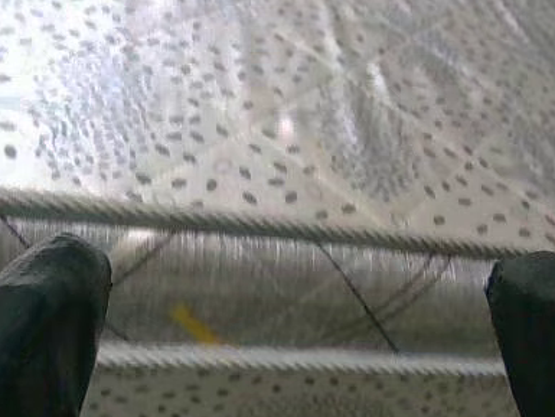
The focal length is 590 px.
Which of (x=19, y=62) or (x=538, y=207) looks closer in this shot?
(x=19, y=62)

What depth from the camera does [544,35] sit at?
0.559m

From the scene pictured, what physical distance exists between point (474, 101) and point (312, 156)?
0.536ft

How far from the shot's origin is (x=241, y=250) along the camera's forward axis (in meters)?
0.275

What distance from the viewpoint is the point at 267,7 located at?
0.434 meters

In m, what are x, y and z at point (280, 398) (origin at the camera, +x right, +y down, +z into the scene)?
(0.001, 0.109, 0.332)

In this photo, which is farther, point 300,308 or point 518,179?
point 518,179

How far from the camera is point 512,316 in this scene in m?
0.096

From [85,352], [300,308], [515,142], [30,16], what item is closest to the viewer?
[85,352]

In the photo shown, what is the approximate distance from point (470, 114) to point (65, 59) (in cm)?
26.5

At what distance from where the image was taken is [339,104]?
0.374 metres

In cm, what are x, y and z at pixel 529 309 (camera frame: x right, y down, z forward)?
(3.8, 1.5, 9.0)

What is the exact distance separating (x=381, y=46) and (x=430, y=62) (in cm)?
3.9

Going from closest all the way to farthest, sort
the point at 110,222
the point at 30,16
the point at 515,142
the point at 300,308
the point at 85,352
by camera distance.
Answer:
the point at 85,352
the point at 110,222
the point at 300,308
the point at 30,16
the point at 515,142

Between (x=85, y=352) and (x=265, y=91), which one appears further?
(x=265, y=91)

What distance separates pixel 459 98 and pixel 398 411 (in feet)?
0.715

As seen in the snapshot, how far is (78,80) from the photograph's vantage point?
0.318 metres

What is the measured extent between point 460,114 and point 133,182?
0.785ft

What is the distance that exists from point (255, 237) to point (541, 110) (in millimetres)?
281

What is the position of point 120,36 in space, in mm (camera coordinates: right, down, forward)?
(-95, -103, 357)

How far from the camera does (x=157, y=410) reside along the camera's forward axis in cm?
32.5

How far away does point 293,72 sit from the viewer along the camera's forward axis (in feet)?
1.257

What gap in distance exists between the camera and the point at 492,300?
0.104 m
